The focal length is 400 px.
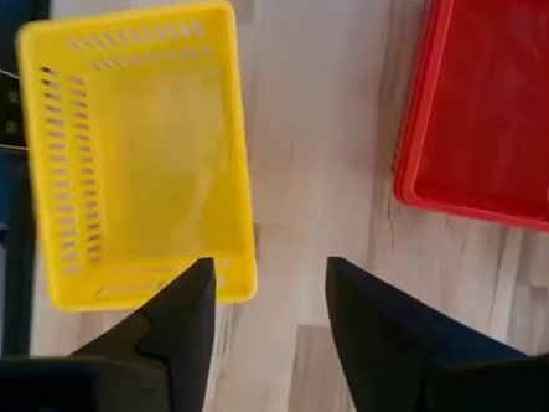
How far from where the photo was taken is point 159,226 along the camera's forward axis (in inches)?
10.47

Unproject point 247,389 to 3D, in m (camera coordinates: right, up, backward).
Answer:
(-0.019, -0.124, -0.273)

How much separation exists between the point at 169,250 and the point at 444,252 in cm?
17.9

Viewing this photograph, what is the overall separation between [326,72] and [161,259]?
0.164 m

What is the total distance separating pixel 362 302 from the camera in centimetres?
8.3

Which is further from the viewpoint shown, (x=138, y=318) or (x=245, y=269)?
(x=245, y=269)

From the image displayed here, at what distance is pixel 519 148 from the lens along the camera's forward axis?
10.39 inches

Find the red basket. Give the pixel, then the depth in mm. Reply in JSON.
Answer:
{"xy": [527, 106], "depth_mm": 263}

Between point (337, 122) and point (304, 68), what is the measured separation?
0.041 m

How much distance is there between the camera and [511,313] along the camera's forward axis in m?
0.272

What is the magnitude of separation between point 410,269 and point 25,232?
0.263 m

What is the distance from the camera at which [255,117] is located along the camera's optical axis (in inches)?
10.41

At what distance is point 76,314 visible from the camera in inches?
10.60

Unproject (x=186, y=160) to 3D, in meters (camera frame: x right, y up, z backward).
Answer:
(-0.059, 0.030, -0.264)

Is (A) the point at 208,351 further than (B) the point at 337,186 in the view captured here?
No

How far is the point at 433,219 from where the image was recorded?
269 mm

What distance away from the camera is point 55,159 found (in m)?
0.216

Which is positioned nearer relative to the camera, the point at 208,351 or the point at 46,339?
the point at 208,351
